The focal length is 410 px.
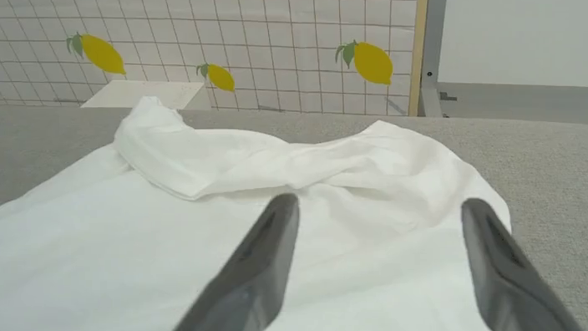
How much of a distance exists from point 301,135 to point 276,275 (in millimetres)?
279

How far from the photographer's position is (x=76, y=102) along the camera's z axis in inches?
42.87

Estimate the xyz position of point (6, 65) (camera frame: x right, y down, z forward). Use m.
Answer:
(-0.662, -0.232, 1.059)

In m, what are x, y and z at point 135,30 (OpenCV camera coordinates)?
(-0.327, -0.283, 0.927)

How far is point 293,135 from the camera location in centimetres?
36.2

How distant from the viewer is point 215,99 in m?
0.993

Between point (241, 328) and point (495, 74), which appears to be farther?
point (495, 74)

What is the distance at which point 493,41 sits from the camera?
3.018 ft

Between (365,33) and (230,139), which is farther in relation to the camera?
(365,33)

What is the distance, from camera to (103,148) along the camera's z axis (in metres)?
0.336

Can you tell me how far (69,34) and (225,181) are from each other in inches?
33.89

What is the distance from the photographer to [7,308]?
22.9cm

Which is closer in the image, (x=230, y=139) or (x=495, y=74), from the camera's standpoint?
(x=230, y=139)

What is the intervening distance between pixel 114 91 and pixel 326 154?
31.97 inches

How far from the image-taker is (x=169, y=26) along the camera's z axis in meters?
0.903

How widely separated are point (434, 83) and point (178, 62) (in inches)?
23.49

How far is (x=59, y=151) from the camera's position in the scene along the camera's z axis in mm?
370

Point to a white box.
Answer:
[139, 89]
